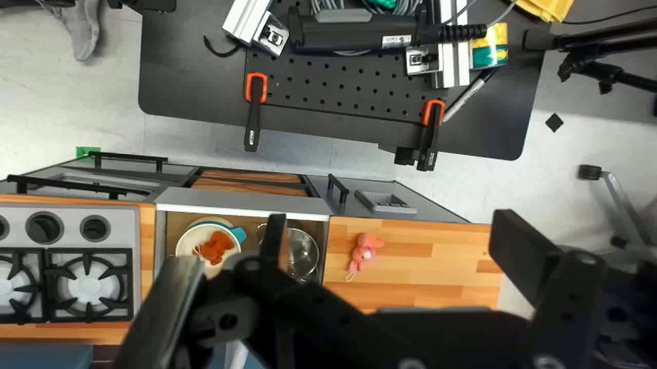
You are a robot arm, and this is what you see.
Verify: point x=197, y=55 has smaller depth from the camera than point x=195, y=239.
(A) Yes
(B) No
A

Verify: point x=248, y=179 has smaller depth from the camera than point x=560, y=146.
(A) Yes
(B) No
A

Verify: point x=361, y=346 has smaller depth from the camera than point x=115, y=164.
(A) Yes
(B) No
A

How far away does point x=234, y=214 sit from the point where this was shot?
(A) 73 cm
(B) 156 cm
(C) 335 cm
(D) 719 cm
A

Between point x=248, y=179 and point x=234, y=214, how far is it?
(A) 79 cm
(B) 23 cm
(C) 147 cm
(D) 42 cm
D

How distant is point x=197, y=55 from point x=115, y=164?
(A) 69 cm
(B) 47 cm
A

